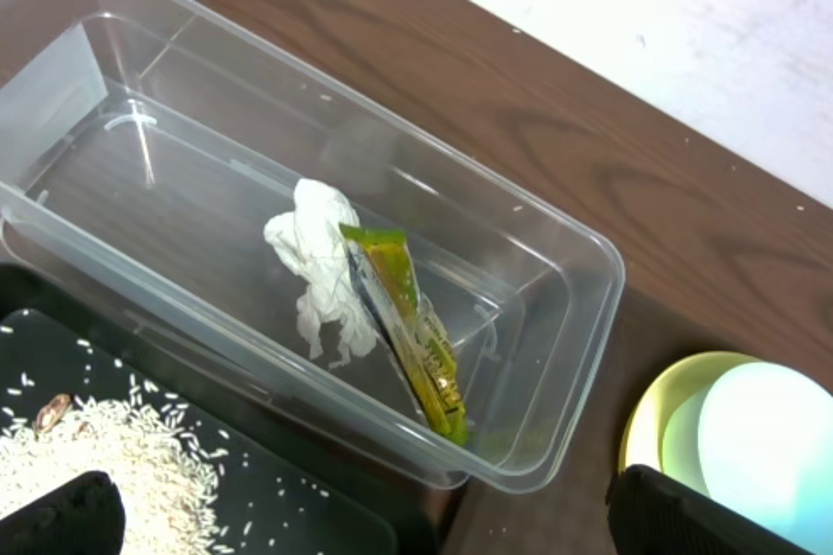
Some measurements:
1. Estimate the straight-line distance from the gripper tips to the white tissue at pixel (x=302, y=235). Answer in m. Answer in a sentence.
The separation between the fingertips and the white tissue at pixel (x=302, y=235) measures 0.231 m.
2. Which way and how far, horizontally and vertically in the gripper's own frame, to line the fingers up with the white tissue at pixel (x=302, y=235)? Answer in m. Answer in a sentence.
The sideways and vertical offset from the gripper's axis to the white tissue at pixel (x=302, y=235) is 0.033 m to the left and 0.030 m down.
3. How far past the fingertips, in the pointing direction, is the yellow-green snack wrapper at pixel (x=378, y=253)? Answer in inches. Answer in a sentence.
The remaining forward travel before the fingers are even with the yellow-green snack wrapper at pixel (x=378, y=253) is 8.7 in.
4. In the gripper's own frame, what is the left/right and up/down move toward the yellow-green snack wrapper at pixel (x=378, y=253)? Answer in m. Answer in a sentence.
The alignment correction needed for the yellow-green snack wrapper at pixel (x=378, y=253) in the end effector's frame is 0.010 m to the right and 0.039 m down.
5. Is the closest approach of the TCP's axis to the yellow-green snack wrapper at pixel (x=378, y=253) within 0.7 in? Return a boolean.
False
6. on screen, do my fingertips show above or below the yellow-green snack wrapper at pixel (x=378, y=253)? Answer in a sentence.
In the 2D image, the fingertips are below the yellow-green snack wrapper at pixel (x=378, y=253).
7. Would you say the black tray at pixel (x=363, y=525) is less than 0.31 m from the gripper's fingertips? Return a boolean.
True
